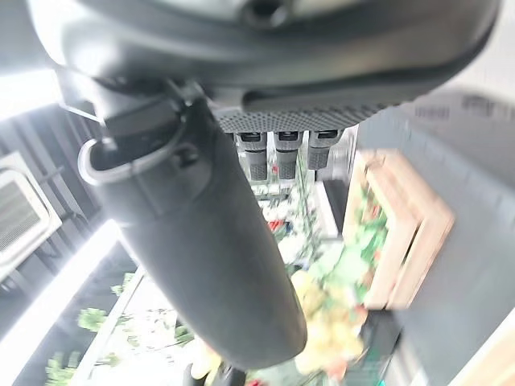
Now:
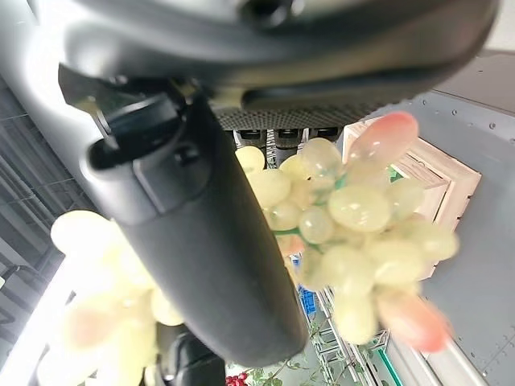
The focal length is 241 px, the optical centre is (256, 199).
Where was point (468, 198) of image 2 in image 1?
[440, 240]
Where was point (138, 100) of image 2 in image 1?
moved
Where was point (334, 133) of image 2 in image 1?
on the gripper
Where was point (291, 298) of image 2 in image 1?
on the gripper
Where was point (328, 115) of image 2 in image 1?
on the gripper
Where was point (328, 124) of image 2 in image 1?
on the gripper
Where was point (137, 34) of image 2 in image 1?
on the gripper
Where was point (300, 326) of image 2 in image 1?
on the gripper
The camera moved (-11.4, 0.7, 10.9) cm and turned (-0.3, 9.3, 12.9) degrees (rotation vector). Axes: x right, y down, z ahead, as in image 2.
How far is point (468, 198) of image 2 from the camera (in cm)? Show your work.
Same point in image 1: (440, 240)
Lens distortion: small
With the camera's turn undone = (440, 240) rotated by (0.3, -9.3, -12.9) degrees = (388, 201)
Parallax in x = 388 - 468 = -80 px
Pixels from centre = 388 - 256 = 132 px
Depth = (focal length · move right - pixels from centre · move ahead) / parallax = (241 · (-11.4) - 132 · 10.9) / (-80) = (-2747.4 - 1438.8) / (-80) = -4186.2 / (-80) = 52.3 cm
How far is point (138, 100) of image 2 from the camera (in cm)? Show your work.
Same point in image 1: it moved, so can't triangulate
Depth ≈ 5.0 cm
